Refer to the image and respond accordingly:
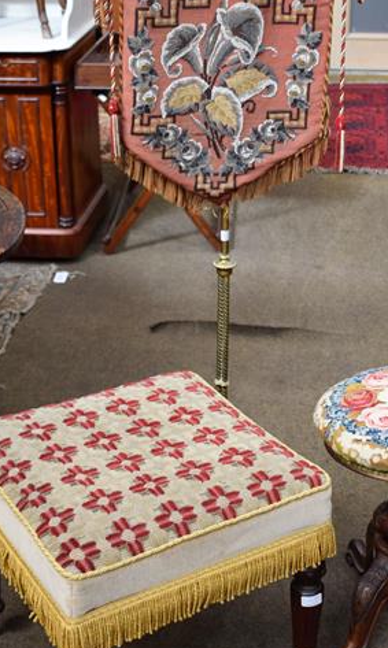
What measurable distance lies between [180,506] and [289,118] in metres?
0.85

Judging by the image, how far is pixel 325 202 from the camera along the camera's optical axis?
14.8 ft

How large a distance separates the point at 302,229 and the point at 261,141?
6.85ft

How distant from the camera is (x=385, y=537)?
2.05 meters

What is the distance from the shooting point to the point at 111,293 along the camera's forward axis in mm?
3699

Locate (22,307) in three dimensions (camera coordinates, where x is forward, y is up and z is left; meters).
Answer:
(3.59, 0.05, 0.56)

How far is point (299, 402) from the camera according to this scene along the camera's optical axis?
9.74ft

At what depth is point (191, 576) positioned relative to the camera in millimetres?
1750

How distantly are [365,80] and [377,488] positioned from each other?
14.3ft

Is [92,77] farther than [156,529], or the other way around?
[92,77]

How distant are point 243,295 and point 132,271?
437 millimetres

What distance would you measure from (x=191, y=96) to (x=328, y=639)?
42.7 inches

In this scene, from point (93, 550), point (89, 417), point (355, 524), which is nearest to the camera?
point (93, 550)

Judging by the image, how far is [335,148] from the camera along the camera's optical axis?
5172 millimetres

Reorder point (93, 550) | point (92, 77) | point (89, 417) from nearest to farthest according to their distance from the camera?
point (93, 550), point (89, 417), point (92, 77)

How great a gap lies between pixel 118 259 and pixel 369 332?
40.8 inches

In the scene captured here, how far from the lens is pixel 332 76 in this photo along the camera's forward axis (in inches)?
266

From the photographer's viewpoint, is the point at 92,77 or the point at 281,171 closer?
the point at 281,171

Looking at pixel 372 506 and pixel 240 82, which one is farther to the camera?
pixel 372 506

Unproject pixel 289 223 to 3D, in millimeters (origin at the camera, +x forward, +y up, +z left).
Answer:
(4309, 394, -378)

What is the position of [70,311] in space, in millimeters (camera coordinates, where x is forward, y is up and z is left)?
(3575, 40, 399)

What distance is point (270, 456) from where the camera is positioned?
1853 mm

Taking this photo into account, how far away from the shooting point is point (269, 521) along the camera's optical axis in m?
1.79
